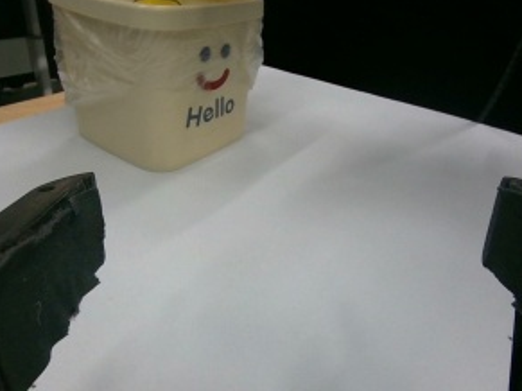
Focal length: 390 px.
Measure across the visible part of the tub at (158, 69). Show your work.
Real size ~ 19.3 cm
Edges: (60, 74), (257, 74)
Size in the image = 257 - 60 = 197 px
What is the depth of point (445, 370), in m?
0.217
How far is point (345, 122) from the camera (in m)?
0.524
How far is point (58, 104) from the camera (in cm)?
52.5
